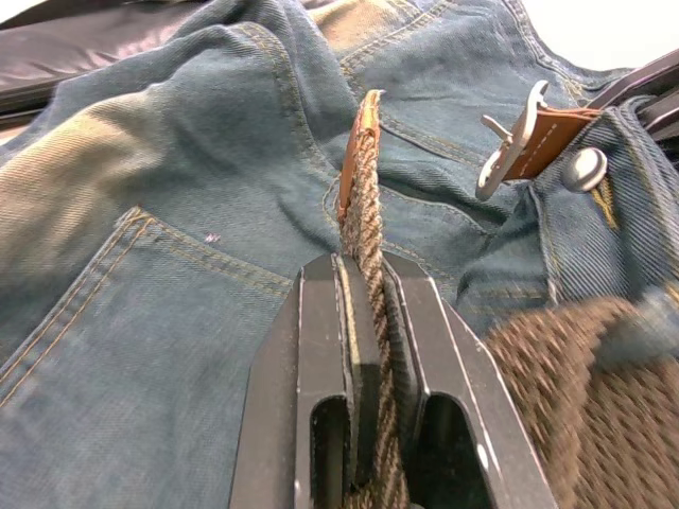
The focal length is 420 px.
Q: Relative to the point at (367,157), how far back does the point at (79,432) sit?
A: 5.4 cm.
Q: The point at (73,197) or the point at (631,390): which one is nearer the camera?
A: The point at (631,390).
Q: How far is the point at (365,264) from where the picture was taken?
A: 8.0 cm.
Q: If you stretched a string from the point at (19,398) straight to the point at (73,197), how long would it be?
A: 7.9 cm.
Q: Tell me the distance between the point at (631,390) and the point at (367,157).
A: 7.6 cm.
